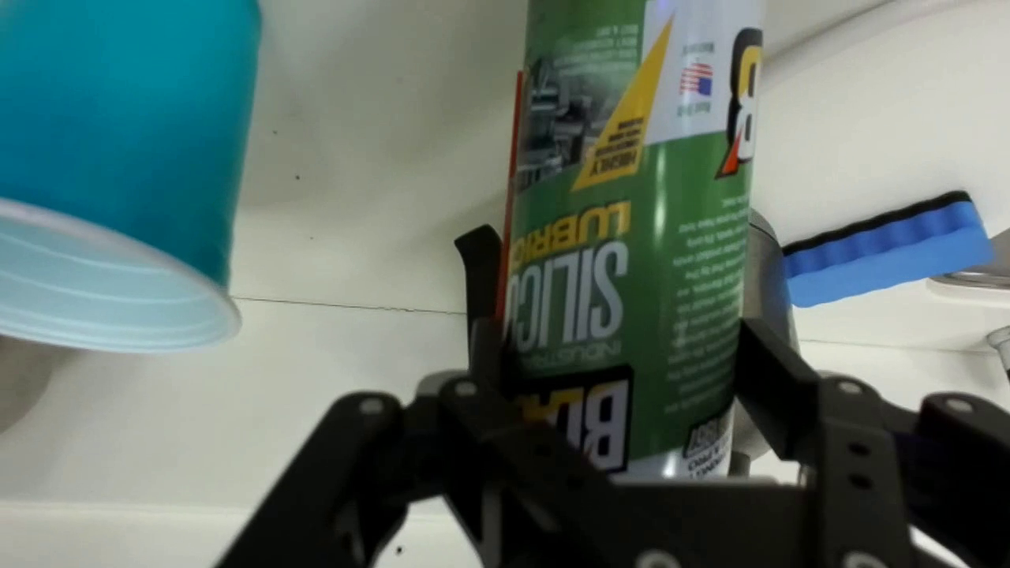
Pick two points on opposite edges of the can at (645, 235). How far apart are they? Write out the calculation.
Actual size: about 5.9 cm
Edges: (506, 224), (747, 243)
Size in pixels = sqrt((747 - 506)^2 + (243 - 224)^2) = 242 px
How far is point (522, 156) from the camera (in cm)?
14.1
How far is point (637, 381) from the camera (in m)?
0.129
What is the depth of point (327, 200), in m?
0.317
